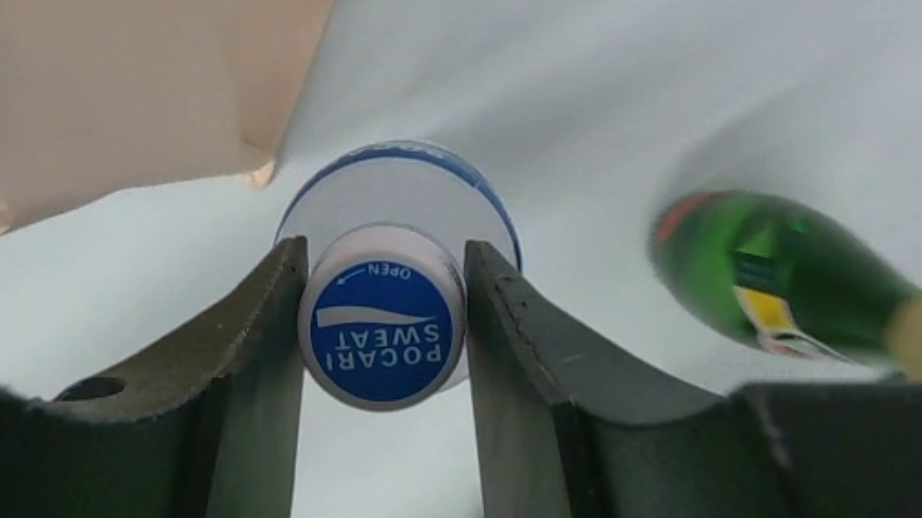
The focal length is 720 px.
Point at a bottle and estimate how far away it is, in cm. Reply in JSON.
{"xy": [769, 270], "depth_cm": 27.0}
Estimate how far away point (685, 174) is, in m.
0.380
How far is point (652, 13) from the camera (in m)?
0.376
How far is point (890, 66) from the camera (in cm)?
37.5
